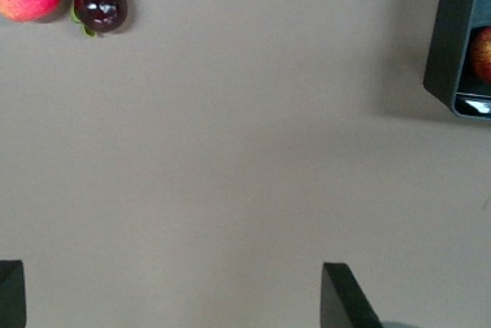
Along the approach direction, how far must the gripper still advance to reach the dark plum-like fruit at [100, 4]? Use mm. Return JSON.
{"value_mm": 402}
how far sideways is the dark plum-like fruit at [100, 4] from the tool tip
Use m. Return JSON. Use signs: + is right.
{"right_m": -0.104}
